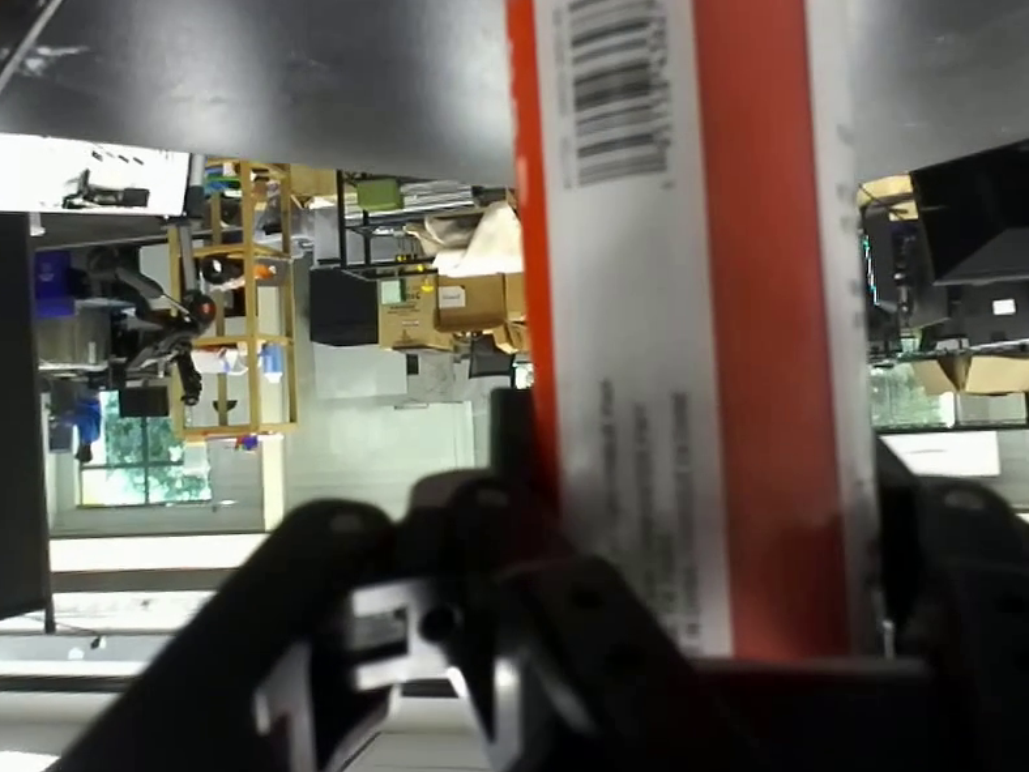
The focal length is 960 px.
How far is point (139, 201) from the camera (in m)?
1.295
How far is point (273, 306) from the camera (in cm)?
358.1
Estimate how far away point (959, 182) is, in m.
1.865
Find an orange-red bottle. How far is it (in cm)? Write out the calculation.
Pixel: (677, 28)
Endpoints: (528, 273), (858, 250)
Span in the image = √((858 − 528)² + (273 − 250)²) = 331 px
Actual span ≈ 4.5 cm
Depth = focal length × actual span ÷ span in the image = 960 × 4.5 ÷ 331 = 13.1 cm
